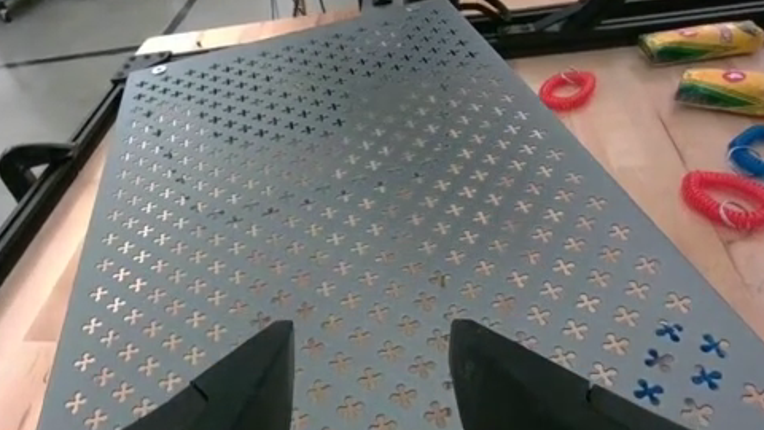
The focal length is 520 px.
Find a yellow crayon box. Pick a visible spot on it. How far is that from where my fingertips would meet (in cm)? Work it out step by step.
Where the fingertips would meet: at (375, 338), depth ~ 11.0 cm
Yellow crayon box: at (721, 89), depth ~ 40.2 cm
Forward = object depth - fingertip depth = 40.2 - 11.0 = 29.2 cm
Right of the fingertips ~ 30.1 cm
Down from the fingertips ~ -14.4 cm
Straight-line distance = sqrt(forward**2 + right**2 + down**2) = sqrt(29.2**2 + 30.1**2 + (-14.4)**2) = 44.3 cm
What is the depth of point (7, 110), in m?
2.803
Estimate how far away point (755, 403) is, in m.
0.129
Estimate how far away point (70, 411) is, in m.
0.163
